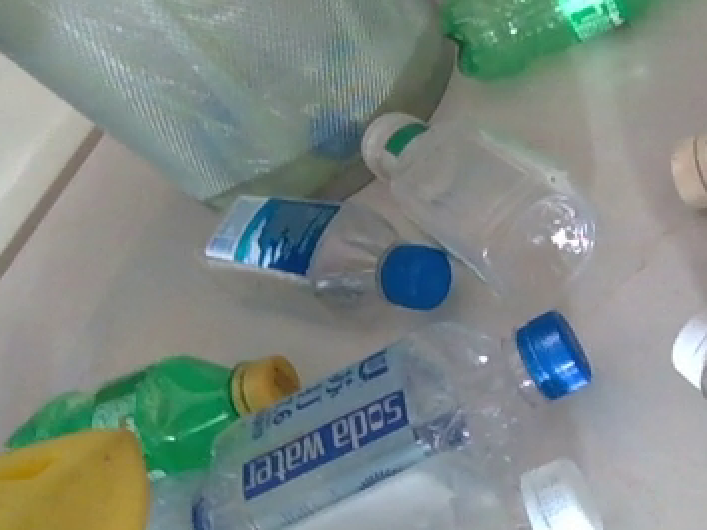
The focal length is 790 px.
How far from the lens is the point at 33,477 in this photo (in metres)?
0.09

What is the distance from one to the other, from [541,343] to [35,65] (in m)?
0.29

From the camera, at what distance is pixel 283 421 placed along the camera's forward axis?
33.7 centimetres

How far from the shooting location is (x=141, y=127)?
17.25 inches

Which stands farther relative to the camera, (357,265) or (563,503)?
(357,265)

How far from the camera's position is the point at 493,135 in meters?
0.37

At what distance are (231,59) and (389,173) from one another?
99 millimetres

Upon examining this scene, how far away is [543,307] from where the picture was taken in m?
0.36

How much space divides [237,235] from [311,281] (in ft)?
0.23

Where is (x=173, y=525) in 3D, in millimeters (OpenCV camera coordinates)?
(-78, 114, 373)

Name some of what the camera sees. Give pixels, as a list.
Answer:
- clear blue-capped soda-water bottle [363, 433]

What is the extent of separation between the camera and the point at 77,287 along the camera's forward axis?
0.62 m

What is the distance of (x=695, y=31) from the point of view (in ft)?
1.30

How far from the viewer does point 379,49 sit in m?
0.45

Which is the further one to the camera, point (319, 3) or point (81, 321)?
point (81, 321)

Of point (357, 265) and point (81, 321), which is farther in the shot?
point (81, 321)

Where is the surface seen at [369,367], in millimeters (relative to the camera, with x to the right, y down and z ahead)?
(7, 41, 327)

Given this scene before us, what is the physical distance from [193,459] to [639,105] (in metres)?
0.28
